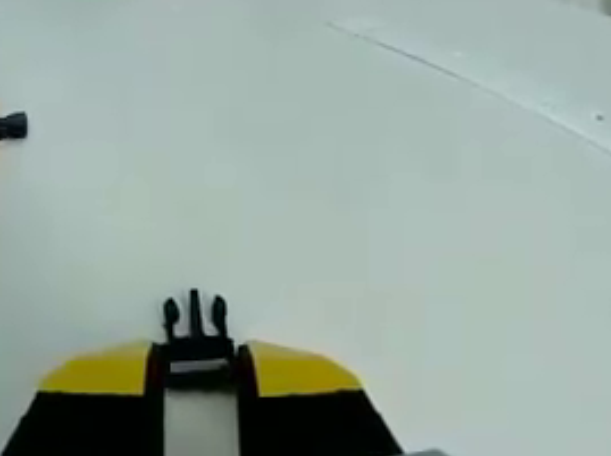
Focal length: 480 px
Assess if the surface at (335, 71) is at a larger distance from the camera than the surface at (148, 237). Answer yes or no. -> Yes.
Which is nearest the camera out of the surface at (116, 336) and the surface at (260, 146)? Reply in plain English. -> From the camera's viewpoint, the closer of the surface at (116, 336) and the surface at (260, 146) is the surface at (116, 336).
From the camera's point of view, is the surface at (521, 89) or the surface at (584, 209) farther away? Reply in plain English. -> Of the surface at (584, 209) and the surface at (521, 89), the one with the larger depth is the surface at (521, 89).
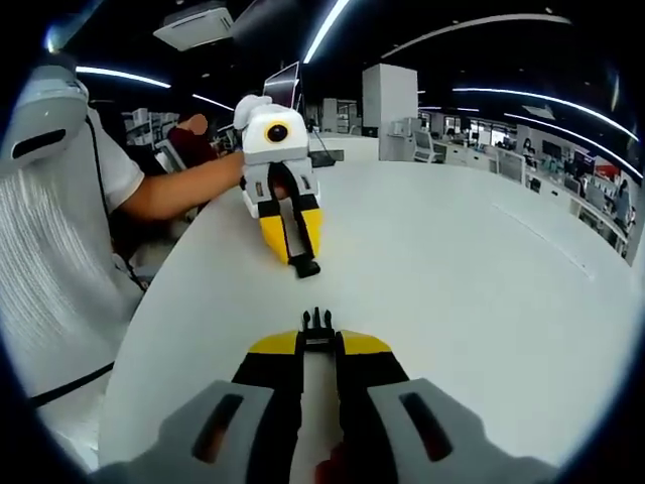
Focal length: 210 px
Assess if the surface at (184, 309) is at a larger distance from the camera than the surface at (468, 154). Answer yes or no. -> No.
Which is nearest the camera out of the surface at (390, 165) and the surface at (323, 190)? Reply in plain English. -> From the camera's viewpoint, the closer of the surface at (390, 165) and the surface at (323, 190) is the surface at (323, 190).
From the camera's point of view, is the surface at (398, 334) or the surface at (317, 275) farther away? Reply in plain English. -> Of the surface at (317, 275) and the surface at (398, 334), the one with the larger depth is the surface at (317, 275).
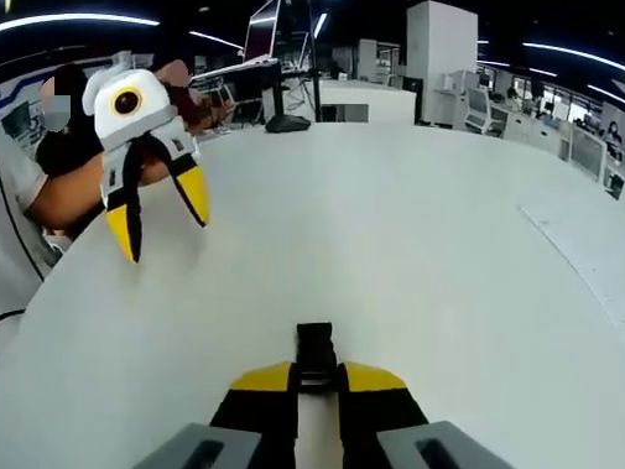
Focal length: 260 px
Assess if the surface at (511, 187) is at a larger distance from the camera than the surface at (323, 134). Answer yes or no. -> No.
Which is nearest the camera out of the surface at (342, 99) and the surface at (245, 167)? Reply in plain English. -> From the camera's viewpoint, the closer of the surface at (342, 99) and the surface at (245, 167) is the surface at (245, 167).
From the camera's point of view, is the surface at (137, 155) or the surface at (213, 163) farther away? Reply in plain English. -> Of the surface at (213, 163) and the surface at (137, 155), the one with the larger depth is the surface at (213, 163).
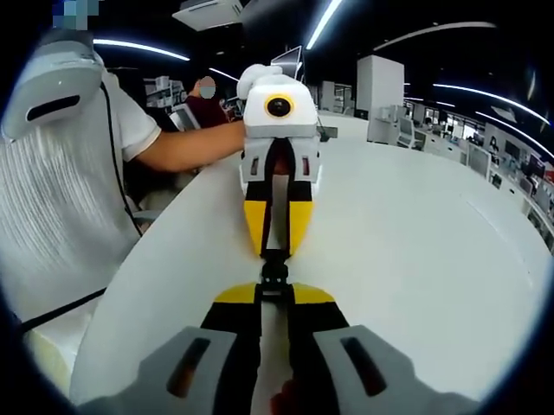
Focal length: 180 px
Assess if the surface at (171, 165) is at a larger distance from the camera than the surface at (325, 253). Answer yes or no. -> Yes.
Which is nearest the camera out of the surface at (415, 132) and the surface at (364, 63)? Reply in plain English. -> From the camera's viewpoint, the closer of the surface at (415, 132) and the surface at (364, 63) is the surface at (415, 132).
From the camera's point of view, is the surface at (306, 245) or the surface at (215, 294) farther away? Reply in plain English. -> Of the surface at (215, 294) and the surface at (306, 245), the one with the larger depth is the surface at (306, 245).
